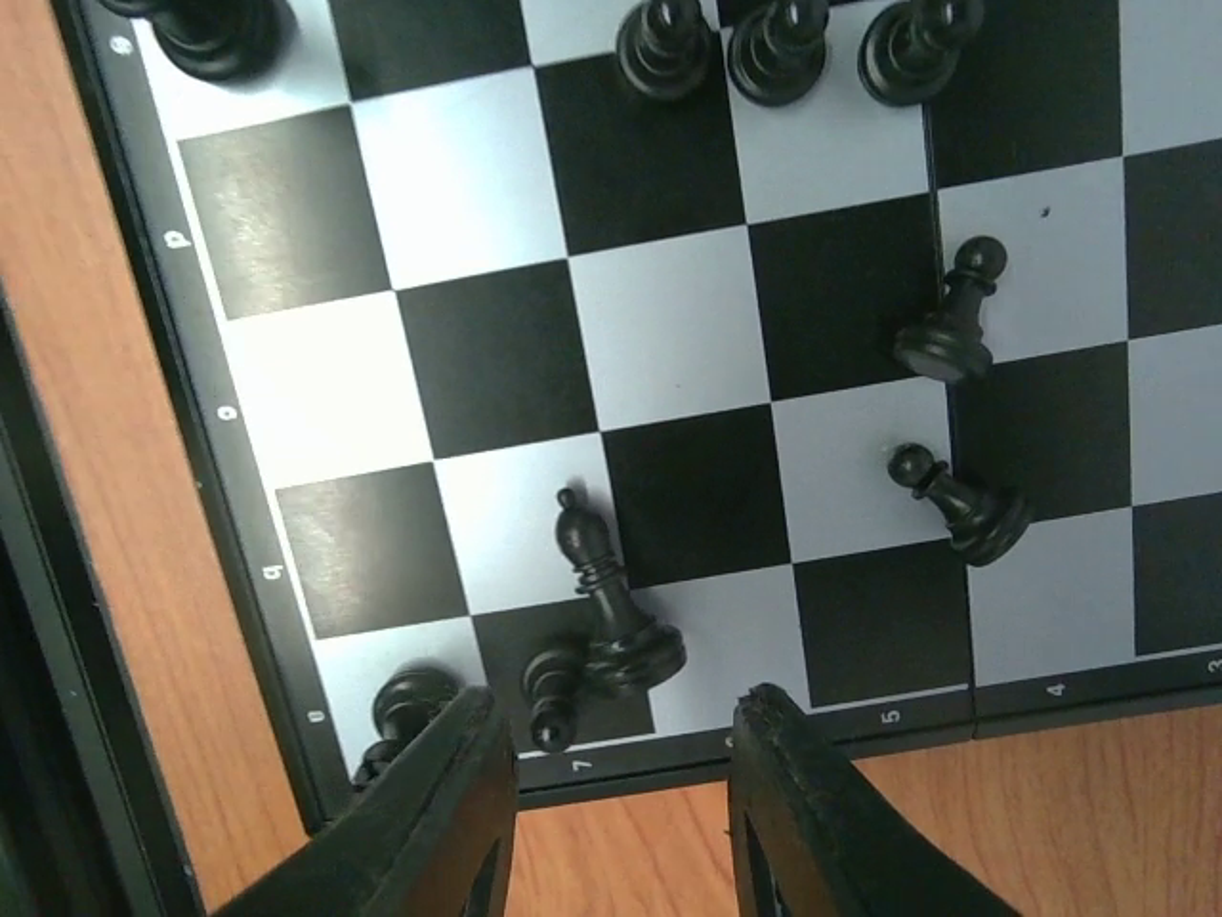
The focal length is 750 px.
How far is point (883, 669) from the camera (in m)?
0.147
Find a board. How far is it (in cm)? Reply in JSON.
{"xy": [461, 281], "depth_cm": 13.1}
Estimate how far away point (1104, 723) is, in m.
0.166
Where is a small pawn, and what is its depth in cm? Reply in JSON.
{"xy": [778, 46], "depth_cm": 10.6}
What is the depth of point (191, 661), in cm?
16.6
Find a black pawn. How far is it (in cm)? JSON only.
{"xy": [986, 520], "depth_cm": 12.7}
